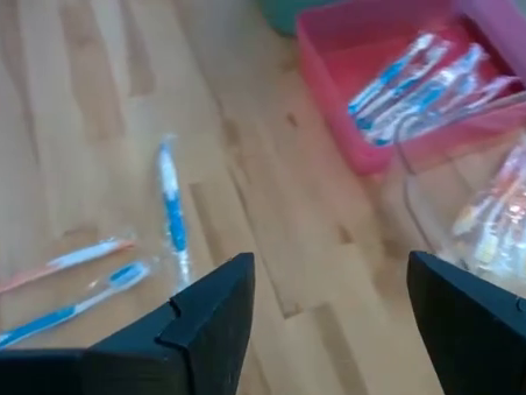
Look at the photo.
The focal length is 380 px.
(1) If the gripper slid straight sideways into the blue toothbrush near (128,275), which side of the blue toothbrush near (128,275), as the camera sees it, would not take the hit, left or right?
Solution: left
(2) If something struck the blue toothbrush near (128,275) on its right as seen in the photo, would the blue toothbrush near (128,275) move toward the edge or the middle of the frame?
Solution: the edge
